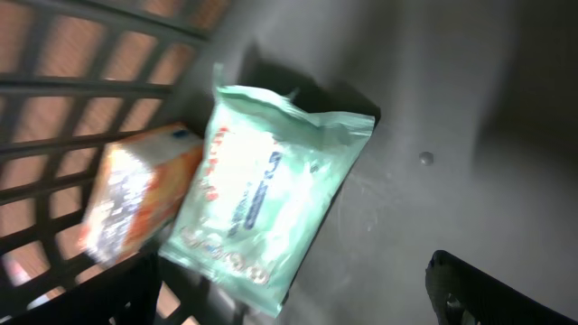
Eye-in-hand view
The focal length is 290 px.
Looking down the gripper's axis, the fingertips are behind the pale green wipes packet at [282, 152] by 54 millimetres.
In the wrist camera view, aligning the jaws with the pale green wipes packet takes a move of 4 millimetres to the left and 17 millimetres up.
